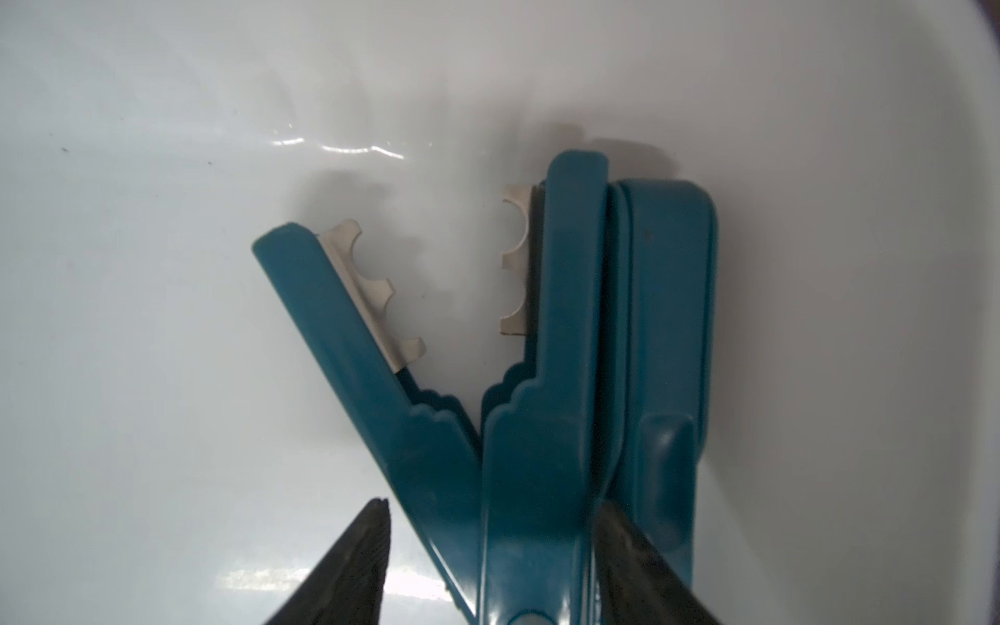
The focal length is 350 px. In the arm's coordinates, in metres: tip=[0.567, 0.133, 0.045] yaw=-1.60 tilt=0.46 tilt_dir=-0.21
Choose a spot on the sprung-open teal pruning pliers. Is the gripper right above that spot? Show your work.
Sprung-open teal pruning pliers: at (433, 412)
Where the gripper would land: (490, 515)
Gap right in the image ≈ -0.016 m
Gap up in the image ≈ 0.026 m
Image right, in the arm's axes = (cos(yaw), sin(yaw)) = (cos(-1.60), sin(-1.60)) = (-0.029, -1.000)
Image up, in the arm's axes = (-sin(yaw), cos(yaw)) = (1.000, -0.029)
Move = gap right × image right + gap up × image up = -0.016 × (-0.029, -1.000) + 0.026 × (1.000, -0.029) = (0.026, 0.015) m
New position = tip + move = (0.567, 0.133) + (0.026, 0.015) = (0.593, 0.148) m
Length of the move = √(0.026² + 0.015²) = 0.030 m
Lined up (within 0.02 m)? 0.030 ≥ 0.02, so no
